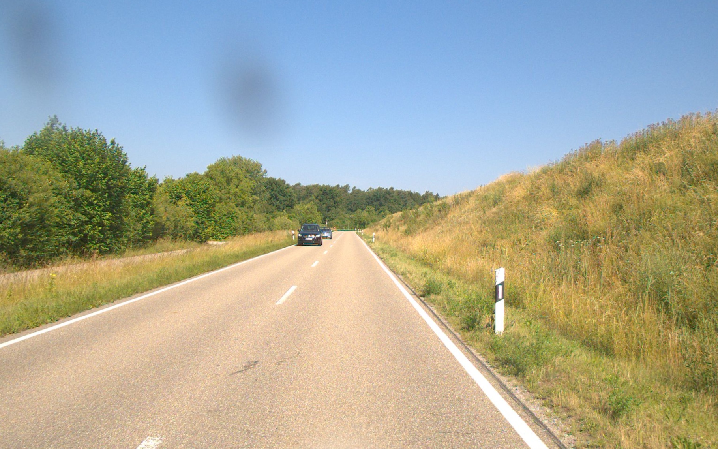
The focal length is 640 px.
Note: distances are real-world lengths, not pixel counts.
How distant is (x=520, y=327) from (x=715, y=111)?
14.6m

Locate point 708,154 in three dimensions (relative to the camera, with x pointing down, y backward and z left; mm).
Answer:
(-1579, -15129, -8360)

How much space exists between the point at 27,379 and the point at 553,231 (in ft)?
44.3

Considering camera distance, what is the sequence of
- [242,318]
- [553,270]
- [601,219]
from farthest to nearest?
[601,219]
[553,270]
[242,318]

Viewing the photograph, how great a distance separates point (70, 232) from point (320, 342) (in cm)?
2402

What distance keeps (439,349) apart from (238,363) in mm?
2507

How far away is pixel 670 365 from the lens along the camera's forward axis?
7.15m

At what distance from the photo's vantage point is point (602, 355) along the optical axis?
26.2 feet

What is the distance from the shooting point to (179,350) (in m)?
7.64

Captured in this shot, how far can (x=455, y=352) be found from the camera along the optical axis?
7.86 m

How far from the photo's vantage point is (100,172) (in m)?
31.2

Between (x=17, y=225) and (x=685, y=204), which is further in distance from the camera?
(x=17, y=225)

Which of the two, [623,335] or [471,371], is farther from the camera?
[623,335]

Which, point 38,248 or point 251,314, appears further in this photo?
point 38,248

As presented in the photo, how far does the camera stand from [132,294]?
43.8 ft

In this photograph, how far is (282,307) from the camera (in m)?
11.8

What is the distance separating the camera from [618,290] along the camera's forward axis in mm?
10181

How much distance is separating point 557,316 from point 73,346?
7588 millimetres

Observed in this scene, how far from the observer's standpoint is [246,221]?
77.3 meters

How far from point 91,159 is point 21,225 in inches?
302

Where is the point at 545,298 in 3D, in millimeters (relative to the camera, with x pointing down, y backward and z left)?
(1338, -12053, -3542)

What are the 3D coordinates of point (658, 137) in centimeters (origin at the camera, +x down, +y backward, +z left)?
(-297, -2260, -1069)

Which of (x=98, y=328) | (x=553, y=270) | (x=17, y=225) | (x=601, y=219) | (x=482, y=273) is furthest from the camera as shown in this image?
(x=17, y=225)
